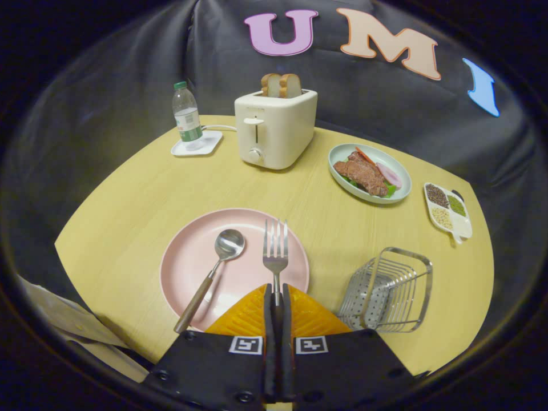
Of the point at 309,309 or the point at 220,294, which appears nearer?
the point at 309,309

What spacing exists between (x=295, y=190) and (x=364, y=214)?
0.468 feet

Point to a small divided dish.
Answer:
(448, 211)

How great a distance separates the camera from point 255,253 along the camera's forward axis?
265 millimetres

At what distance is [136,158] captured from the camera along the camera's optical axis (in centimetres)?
47.8

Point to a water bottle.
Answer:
(188, 118)

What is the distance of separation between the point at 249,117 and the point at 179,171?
233 mm

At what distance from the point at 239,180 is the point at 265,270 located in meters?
0.22

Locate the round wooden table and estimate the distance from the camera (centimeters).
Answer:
[139,188], 38.1 centimeters

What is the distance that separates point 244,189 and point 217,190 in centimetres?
5.5

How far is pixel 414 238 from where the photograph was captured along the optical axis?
10.91 inches

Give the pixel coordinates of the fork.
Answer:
(275, 251)

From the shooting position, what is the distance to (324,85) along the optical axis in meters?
0.51

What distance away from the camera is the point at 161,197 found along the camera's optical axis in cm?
35.8

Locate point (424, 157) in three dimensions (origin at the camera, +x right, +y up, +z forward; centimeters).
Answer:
(55.9, 21.3, 50.6)

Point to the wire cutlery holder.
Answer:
(389, 290)

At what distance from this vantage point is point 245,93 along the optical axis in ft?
2.10

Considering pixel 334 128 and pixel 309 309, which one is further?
pixel 334 128

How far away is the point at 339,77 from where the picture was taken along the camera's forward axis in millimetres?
456

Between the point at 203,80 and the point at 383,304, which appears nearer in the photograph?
the point at 383,304

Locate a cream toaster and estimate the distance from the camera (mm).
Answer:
(275, 128), 311 mm

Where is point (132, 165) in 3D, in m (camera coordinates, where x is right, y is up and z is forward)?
(-0.452, 0.152, 0.456)

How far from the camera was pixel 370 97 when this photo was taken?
467 millimetres
